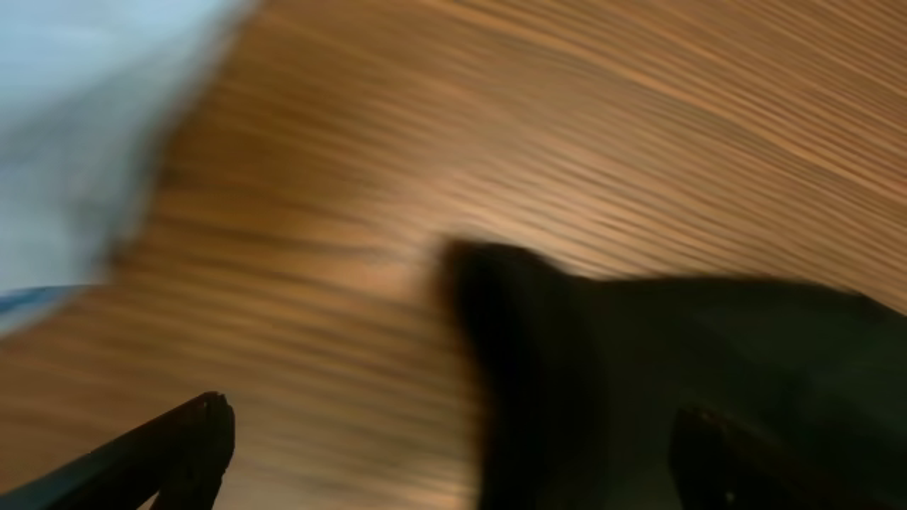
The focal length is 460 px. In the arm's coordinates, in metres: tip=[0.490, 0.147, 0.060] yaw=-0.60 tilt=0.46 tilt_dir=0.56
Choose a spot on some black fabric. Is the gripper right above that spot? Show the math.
Black fabric: at (603, 353)
Spot straight below the gripper: (415, 346)
Offset right in the image ~ 0.071 m
Offset up in the image ~ -0.006 m
Image right, in the arm's axes = (cos(yaw), sin(yaw)) = (cos(-0.60), sin(-0.60)) = (0.825, -0.565)
Image up, in the arm's axes = (-sin(yaw), cos(yaw)) = (0.565, 0.825)
Move = offset right * image right + offset up * image up = 0.071 * (0.825, -0.565) + (-0.006) * (0.565, 0.825) = (0.055, -0.045) m
Target = tip + move = (0.490, 0.147) + (0.055, -0.045) = (0.545, 0.102) m
Length of the move = sqrt(0.055**2 + (-0.045)**2) = 0.071 m
Lined up (within 0.02 m)? 0.071 >= 0.02, so no
